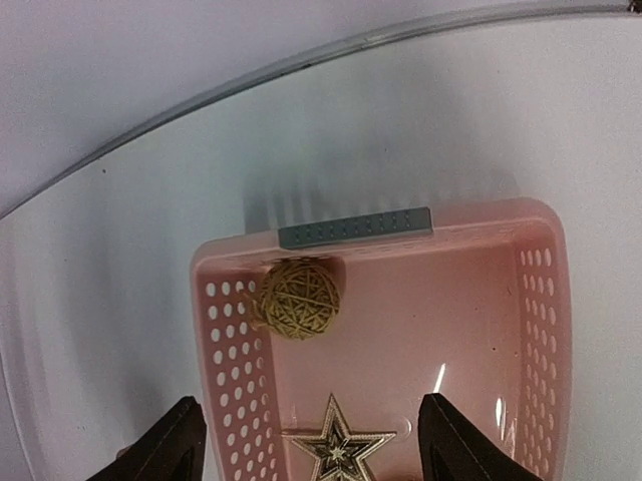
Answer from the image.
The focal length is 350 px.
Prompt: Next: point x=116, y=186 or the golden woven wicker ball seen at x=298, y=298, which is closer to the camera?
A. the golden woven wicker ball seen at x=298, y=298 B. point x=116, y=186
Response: A.

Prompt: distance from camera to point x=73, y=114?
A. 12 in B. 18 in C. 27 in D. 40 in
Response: A.

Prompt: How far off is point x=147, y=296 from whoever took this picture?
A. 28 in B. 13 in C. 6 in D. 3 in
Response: B.

